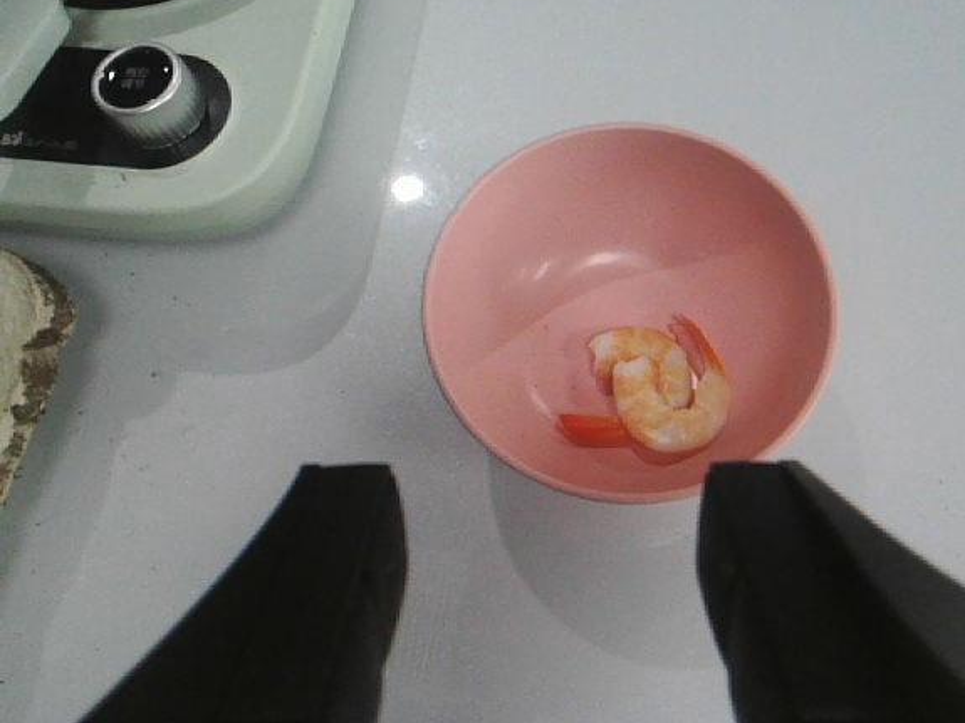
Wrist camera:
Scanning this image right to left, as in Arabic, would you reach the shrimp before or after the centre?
Before.
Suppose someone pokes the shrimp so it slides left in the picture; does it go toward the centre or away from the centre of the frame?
Toward the centre.
